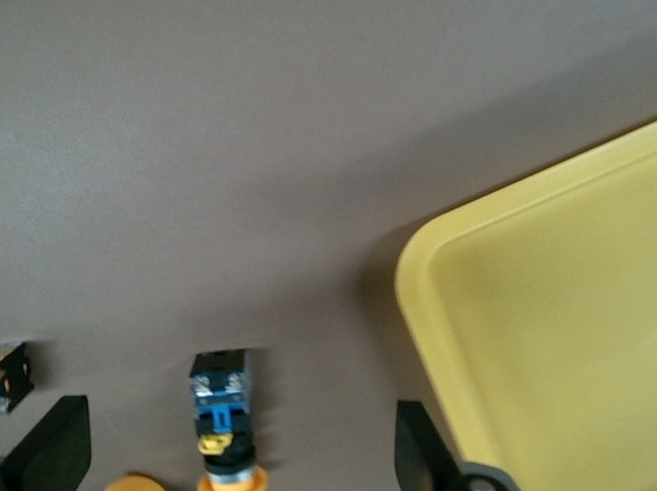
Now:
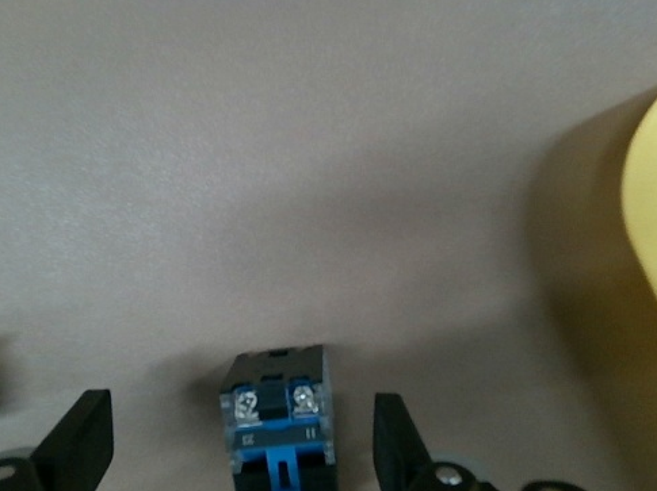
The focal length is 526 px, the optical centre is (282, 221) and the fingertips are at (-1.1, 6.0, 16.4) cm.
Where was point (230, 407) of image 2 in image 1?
[194, 384]
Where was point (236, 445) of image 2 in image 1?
[196, 405]
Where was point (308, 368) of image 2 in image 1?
[235, 364]
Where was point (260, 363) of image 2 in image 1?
[210, 360]
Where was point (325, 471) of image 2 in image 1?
[244, 417]
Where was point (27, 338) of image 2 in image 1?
[65, 342]
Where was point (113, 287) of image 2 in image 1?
[121, 313]
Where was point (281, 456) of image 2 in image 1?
[220, 410]
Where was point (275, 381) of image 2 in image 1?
[218, 370]
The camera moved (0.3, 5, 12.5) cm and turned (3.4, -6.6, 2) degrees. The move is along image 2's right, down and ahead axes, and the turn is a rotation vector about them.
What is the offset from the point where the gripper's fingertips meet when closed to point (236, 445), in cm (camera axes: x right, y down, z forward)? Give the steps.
Match in image 1: (196, 405)
Lens distortion: small
Corrected for the turn = (196, 405) rotated by (-3.4, 6.6, -2) degrees = (263, 440)
Shift in x = 263 − 236 = 27 px
Pixels from centre = 263 − 282 = -19 px
Depth = (focal length × move right − pixels from centre × move ahead) ÷ shift = (526 × 0.3 − (-19) × 12.5) ÷ 27 = (157.8 − (-237.5)) ÷ 27 = 395.3 ÷ 27 = 14.6 cm
Right of the camera = (x − centre x) × depth ÷ focal length = (236 − 282) × 14.6 ÷ 526 = -1.3 cm
Down from the camera = (y − centre y) × depth ÷ focal length = (445 − 221) × 14.6 ÷ 526 = 6.2 cm
Offset = (right, down, depth) − fingertips = (-1.3, 6.2, 14.6) − (-1.1, 6.0, 16.4) = (-0.2, 0.2, -1.8) cm
Between the fingers? yes
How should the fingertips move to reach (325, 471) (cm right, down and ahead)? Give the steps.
Match in image 1: (244, 417)
Lens distortion: small
Corrected for the turn = (244, 417) rotated by (-3.4, 6.6, -2) degrees = (312, 453)
Shift in y = 453 − 471 = -18 px
Pixels from centre = 453 − 221 = 232 px
Depth = (focal length × move down − pixels from centre × move ahead) ÷ shift = (526 × 5 − 232 × 12.5) ÷ (-18) = (2630 − 2900) ÷ (-18) = -270 ÷ (-18) = 15.0 cm
Right of the camera = (x − centre x) × depth ÷ focal length = (325 − 282) × 15.0 ÷ 526 = 1.2 cm
Down from the camera = (y − centre y) × depth ÷ focal length = (471 − 221) × 15.0 ÷ 526 = 7.1 cm
Offset = (right, down, depth) − fingertips = (1.2, 7.1, 15.0) − (-1.1, 6.0, 16.4) = (2.3, 1.1, -1.4) cm
Between the fingers? maybe
